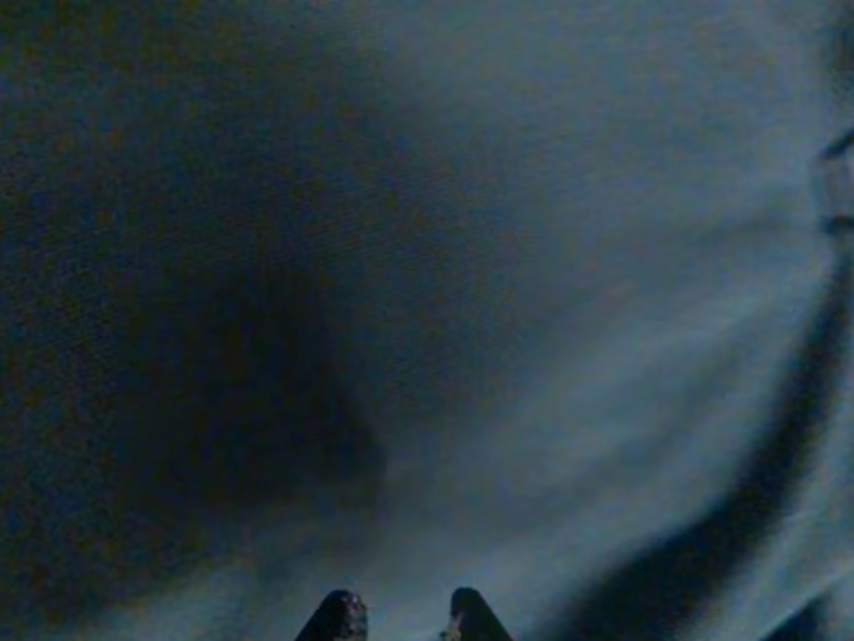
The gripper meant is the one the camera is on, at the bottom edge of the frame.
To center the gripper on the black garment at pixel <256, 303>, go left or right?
left
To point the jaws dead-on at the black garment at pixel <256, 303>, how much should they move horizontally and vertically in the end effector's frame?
2.9cm left and 2.1cm up.
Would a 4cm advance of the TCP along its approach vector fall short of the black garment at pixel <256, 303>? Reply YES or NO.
YES.
